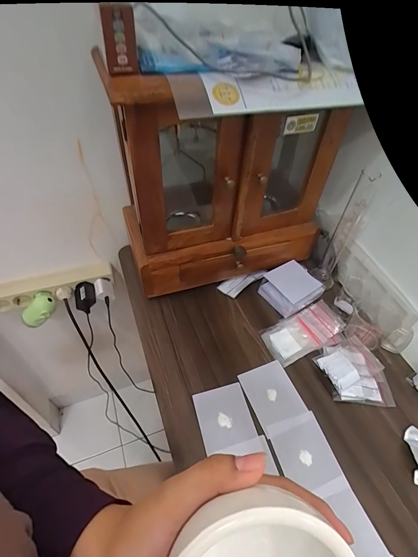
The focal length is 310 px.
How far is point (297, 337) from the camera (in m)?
0.59
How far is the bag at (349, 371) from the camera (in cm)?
54.0
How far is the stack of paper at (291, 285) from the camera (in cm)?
65.5
